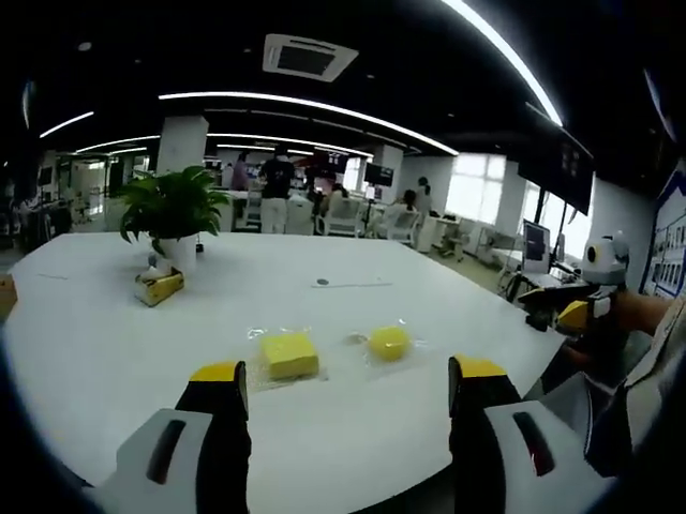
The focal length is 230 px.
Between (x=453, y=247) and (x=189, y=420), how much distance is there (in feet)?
17.395

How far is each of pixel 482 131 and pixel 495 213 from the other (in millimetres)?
2003

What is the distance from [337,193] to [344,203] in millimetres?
209

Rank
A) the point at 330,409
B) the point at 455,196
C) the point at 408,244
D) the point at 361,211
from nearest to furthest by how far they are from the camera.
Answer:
the point at 330,409
the point at 361,211
the point at 408,244
the point at 455,196

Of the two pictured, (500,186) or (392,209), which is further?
(500,186)

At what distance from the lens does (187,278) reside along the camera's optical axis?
1.809 ft

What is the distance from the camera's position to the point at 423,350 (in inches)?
17.81

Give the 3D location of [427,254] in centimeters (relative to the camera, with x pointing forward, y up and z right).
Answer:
(464.2, 5.3, 170.5)

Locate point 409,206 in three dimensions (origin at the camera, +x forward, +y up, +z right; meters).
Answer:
(3.152, 0.734, 0.910)

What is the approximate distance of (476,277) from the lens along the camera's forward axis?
3629 mm

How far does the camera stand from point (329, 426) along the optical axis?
0.252 meters

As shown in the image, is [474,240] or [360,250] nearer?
[360,250]

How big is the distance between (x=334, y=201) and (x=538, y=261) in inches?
100.23

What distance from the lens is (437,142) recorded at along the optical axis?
4.750 meters

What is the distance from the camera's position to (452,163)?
543.1 centimetres

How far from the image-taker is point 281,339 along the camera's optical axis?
14.39 inches

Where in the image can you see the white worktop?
[129,353]

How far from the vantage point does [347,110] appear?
3.716 m
